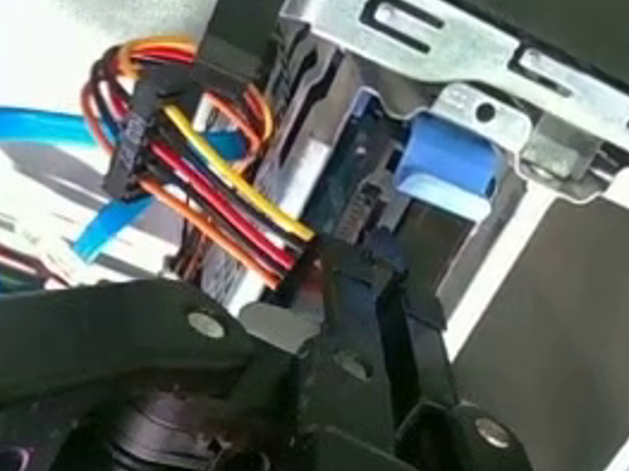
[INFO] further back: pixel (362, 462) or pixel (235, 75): Pixel (235, 75)
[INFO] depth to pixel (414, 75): 14.8 centimetres
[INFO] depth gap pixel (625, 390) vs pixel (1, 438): 11.9 centimetres
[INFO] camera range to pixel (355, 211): 17.4 centimetres
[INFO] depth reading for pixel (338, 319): 13.0 centimetres
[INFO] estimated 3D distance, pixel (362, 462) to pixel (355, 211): 8.5 centimetres
